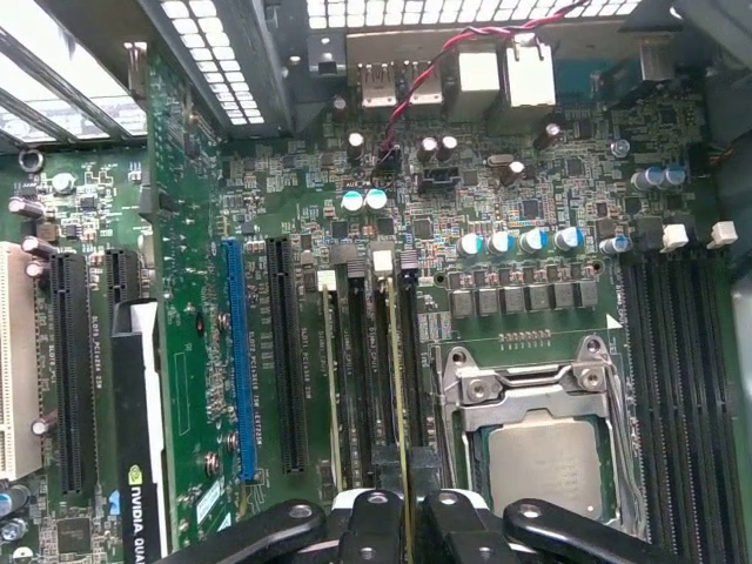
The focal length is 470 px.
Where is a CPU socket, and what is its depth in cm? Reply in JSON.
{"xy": [543, 454], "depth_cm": 18.0}
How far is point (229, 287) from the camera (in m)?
0.175
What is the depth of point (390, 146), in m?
0.173
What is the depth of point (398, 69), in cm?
17.8
